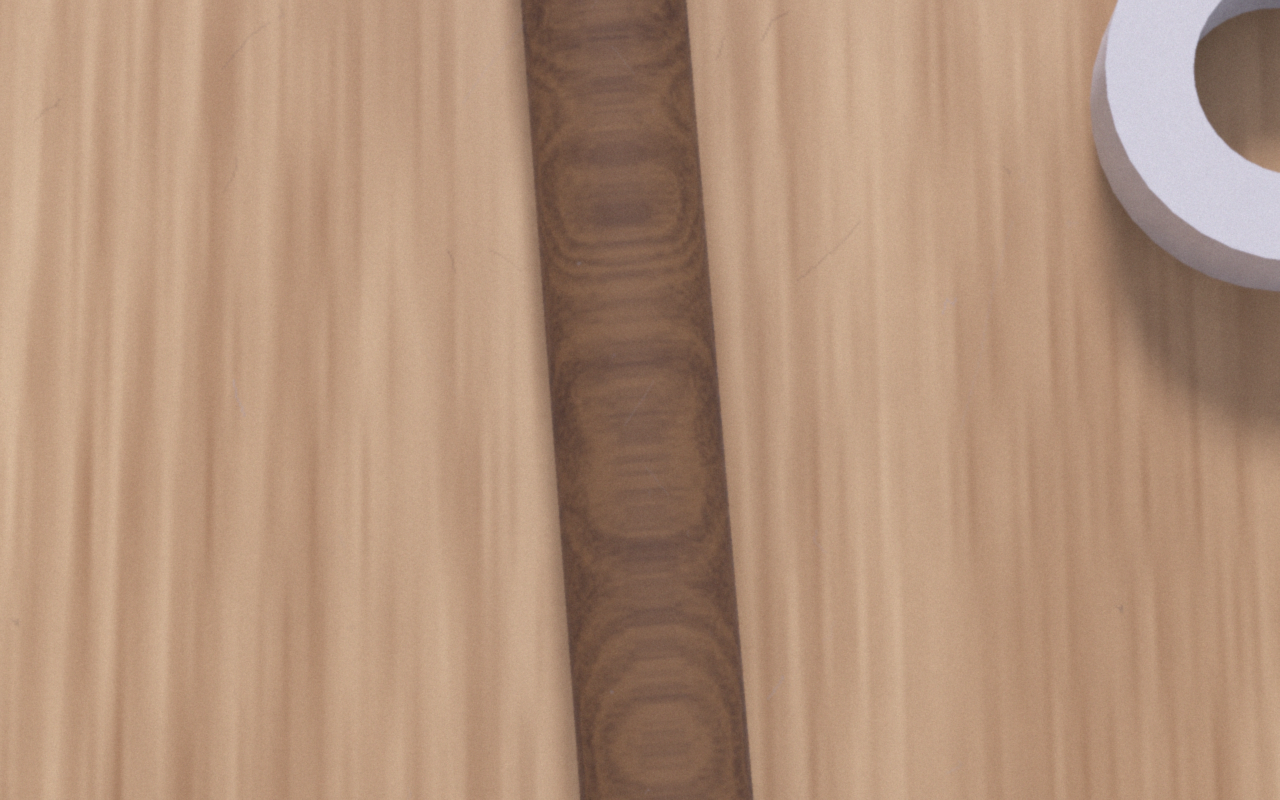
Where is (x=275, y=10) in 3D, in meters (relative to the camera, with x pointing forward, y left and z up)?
(0.552, 0.056, 0.060)

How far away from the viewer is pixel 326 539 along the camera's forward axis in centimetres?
53.6

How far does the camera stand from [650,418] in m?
0.51

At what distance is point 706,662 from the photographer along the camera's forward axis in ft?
1.67

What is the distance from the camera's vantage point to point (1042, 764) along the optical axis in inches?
20.82

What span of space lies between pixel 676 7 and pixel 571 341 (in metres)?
0.05

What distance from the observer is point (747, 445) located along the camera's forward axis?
538 millimetres

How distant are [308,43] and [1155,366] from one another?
0.457 ft

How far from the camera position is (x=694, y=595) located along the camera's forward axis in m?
0.51

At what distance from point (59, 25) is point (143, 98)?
18 millimetres

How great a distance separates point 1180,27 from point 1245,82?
0.076ft

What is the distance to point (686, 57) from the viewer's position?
1.747 feet

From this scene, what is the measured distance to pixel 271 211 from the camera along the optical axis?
1.791 feet

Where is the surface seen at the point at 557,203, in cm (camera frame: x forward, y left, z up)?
(52.4, 1.2, 2.9)

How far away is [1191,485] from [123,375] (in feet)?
0.53

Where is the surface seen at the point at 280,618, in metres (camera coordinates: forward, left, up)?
(0.533, 0.054, -0.033)

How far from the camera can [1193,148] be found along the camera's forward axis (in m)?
0.53

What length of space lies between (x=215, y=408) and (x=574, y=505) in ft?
0.20
